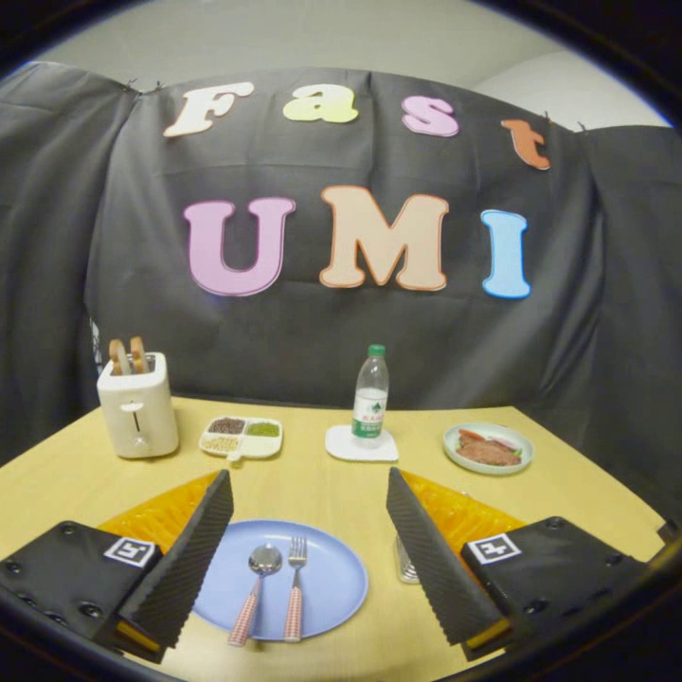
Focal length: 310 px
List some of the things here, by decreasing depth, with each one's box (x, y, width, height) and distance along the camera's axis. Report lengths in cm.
1. colorful foam letter: [480, 210, 50, 88]; 79.4 cm
2. colorful foam letter: [320, 186, 129, 105]; 77.1 cm
3. colorful foam letter: [184, 197, 112, 99]; 76.3 cm
4. white coaster: [325, 424, 74, 37]; 60.1 cm
5. clear plastic bottle: [351, 344, 38, 105]; 56.0 cm
6. white divided tray: [199, 416, 84, 45]; 54.1 cm
7. red meat slice: [458, 440, 63, 26]; 51.0 cm
8. white toaster: [97, 352, 82, 106]; 44.4 cm

